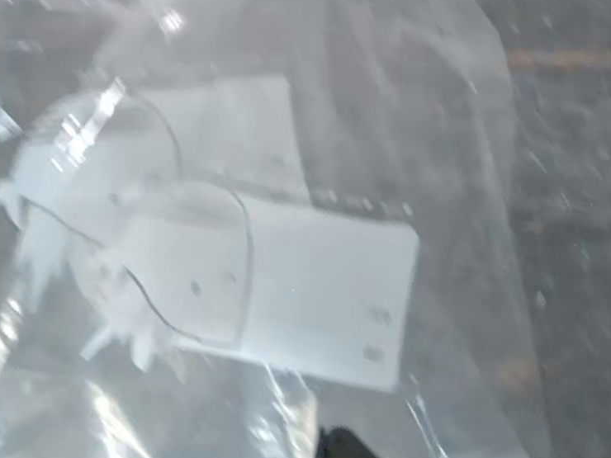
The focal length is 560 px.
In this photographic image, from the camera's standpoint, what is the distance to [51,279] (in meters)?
0.258

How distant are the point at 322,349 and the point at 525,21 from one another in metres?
0.235

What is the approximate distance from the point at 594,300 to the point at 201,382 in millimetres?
207

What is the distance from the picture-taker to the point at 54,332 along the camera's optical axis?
256 mm

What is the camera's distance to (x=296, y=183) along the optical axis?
1.050 feet

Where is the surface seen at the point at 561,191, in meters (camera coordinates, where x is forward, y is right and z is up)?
(0.369, 0.130, 0.024)

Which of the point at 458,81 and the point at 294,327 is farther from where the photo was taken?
the point at 458,81

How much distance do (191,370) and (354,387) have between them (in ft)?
0.257

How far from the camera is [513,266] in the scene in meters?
0.349

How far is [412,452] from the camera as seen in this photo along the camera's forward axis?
306 mm

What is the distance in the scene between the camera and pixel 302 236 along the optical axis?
0.314 meters

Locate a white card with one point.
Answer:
(290, 290)

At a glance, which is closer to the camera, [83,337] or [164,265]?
[83,337]

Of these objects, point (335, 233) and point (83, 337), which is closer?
point (83, 337)

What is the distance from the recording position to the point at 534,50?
391 millimetres

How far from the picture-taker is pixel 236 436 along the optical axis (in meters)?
0.280

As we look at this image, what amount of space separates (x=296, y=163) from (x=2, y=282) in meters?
0.169

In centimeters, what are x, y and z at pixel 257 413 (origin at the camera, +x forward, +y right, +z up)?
(28.6, -2.6, -8.0)
